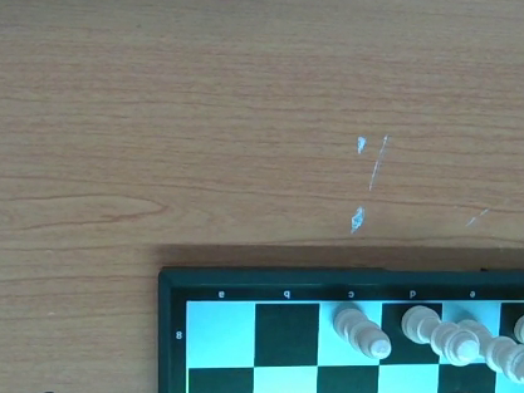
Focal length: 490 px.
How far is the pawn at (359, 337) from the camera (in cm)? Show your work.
Physical span ≈ 1.4 cm
Opposite edges: (352, 346), (372, 322)
Span in pixels = √((372 − 352)² + (346 − 322)²) = 31 px
Distance = focal length × physical span ÷ span in pixels = 490 × 1.4 ÷ 31 = 22.1 cm
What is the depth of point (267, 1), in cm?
24.1
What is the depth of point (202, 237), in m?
0.25
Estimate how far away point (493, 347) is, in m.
0.22
